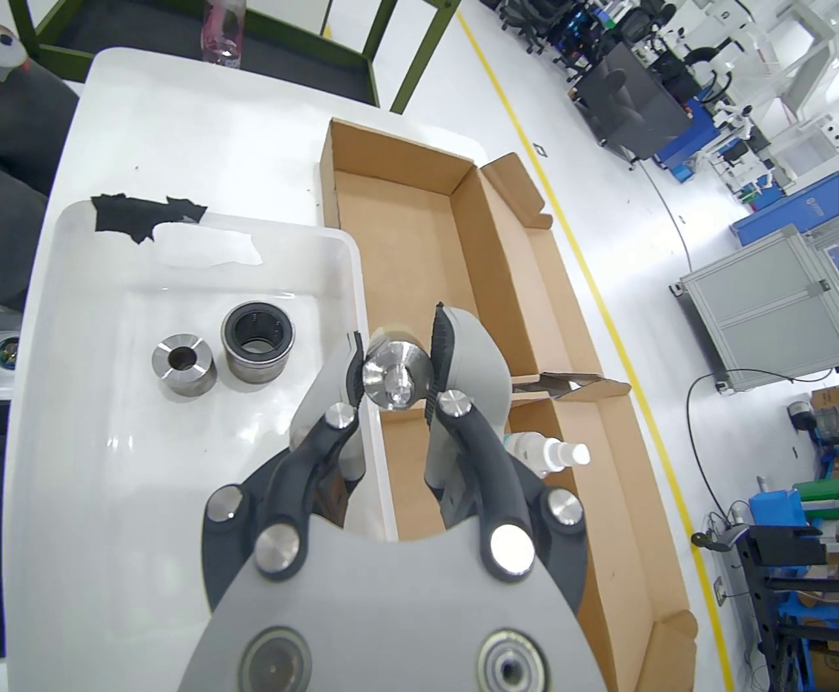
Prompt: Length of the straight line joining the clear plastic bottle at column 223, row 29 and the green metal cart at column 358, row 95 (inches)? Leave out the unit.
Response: 13.0

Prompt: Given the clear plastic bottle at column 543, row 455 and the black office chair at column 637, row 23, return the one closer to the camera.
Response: clear plastic bottle

